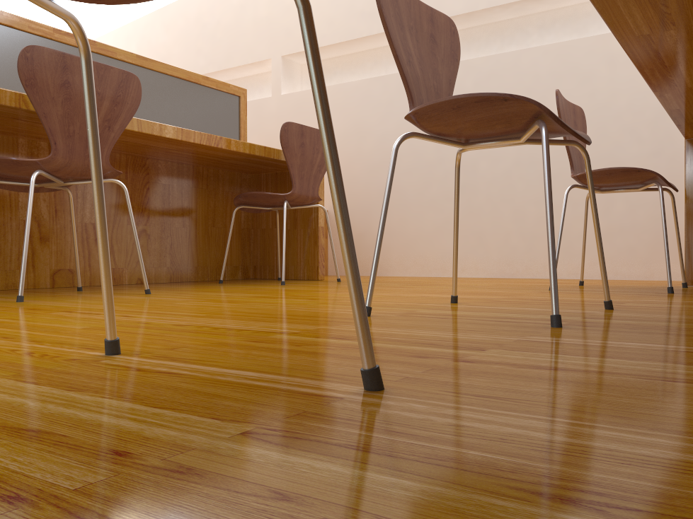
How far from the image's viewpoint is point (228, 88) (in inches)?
129

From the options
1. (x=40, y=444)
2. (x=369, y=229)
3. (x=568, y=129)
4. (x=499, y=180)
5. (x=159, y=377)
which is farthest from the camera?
(x=369, y=229)

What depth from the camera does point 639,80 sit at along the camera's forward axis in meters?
2.99

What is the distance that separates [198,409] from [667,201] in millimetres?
2959

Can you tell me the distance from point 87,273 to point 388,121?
6.50 ft

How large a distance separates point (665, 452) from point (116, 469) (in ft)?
1.01

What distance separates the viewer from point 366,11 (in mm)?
3839

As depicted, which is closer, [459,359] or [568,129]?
[459,359]

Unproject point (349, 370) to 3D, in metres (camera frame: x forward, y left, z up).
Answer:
(0.63, 0.00, -0.11)

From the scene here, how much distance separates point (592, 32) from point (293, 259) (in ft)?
6.50

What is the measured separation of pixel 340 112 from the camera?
3951mm

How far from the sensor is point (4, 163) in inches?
68.5

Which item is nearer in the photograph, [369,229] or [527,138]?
[527,138]

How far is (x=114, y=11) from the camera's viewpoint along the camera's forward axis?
17.7 feet

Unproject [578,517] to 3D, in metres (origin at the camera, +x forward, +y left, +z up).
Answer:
(0.27, -0.10, -0.11)

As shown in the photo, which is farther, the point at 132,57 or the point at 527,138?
the point at 132,57

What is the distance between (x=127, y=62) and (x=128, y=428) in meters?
2.67

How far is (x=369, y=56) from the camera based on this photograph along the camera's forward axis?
4.09 m

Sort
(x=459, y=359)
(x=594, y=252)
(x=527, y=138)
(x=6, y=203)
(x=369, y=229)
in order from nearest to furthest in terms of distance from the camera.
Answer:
(x=459, y=359) → (x=527, y=138) → (x=6, y=203) → (x=594, y=252) → (x=369, y=229)

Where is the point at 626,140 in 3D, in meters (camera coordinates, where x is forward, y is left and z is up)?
(3.02, -1.35, 0.57)

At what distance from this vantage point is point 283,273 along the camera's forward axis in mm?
2597

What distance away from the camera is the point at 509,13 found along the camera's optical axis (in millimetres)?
3491

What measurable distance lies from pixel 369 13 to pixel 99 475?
3.86 meters
